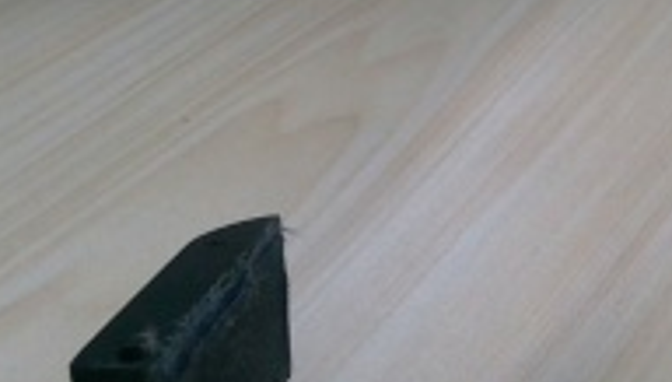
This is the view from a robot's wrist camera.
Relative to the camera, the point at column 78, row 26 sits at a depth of 25.8 centimeters.
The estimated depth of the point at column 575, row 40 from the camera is 24.3 centimeters.
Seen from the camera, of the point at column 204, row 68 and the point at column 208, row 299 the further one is the point at column 204, row 68.
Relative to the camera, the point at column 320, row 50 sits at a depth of 24.6 centimeters.
